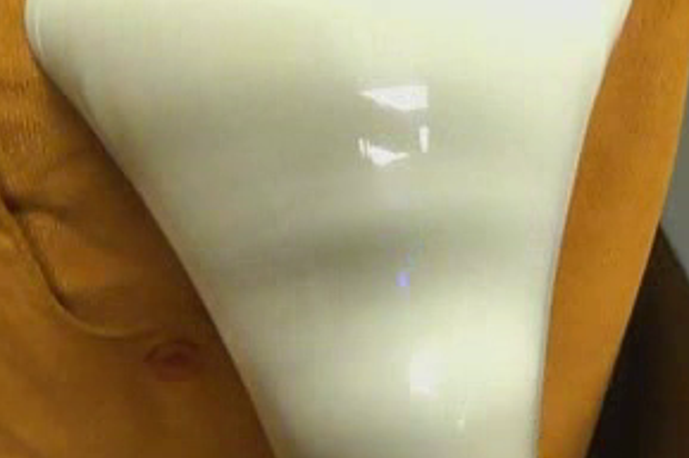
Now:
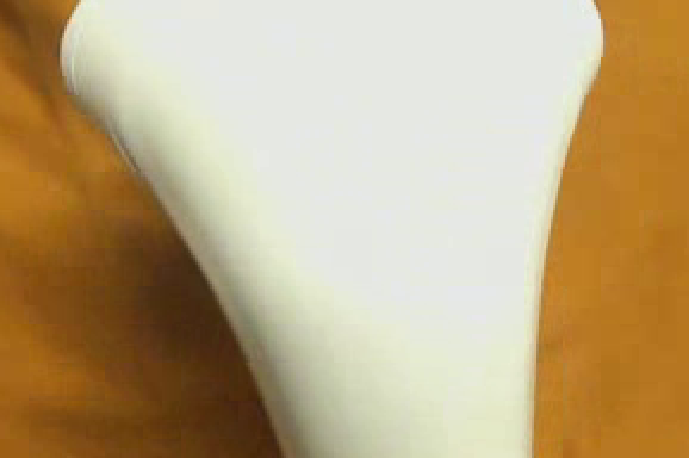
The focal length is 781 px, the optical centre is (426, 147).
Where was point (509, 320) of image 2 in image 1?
moved
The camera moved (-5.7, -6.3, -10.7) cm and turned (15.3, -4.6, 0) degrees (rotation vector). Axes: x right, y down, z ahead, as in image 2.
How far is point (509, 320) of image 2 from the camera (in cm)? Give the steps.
In image 1: it moved, so can't triangulate
Depth by eye ≈ 11.7 cm
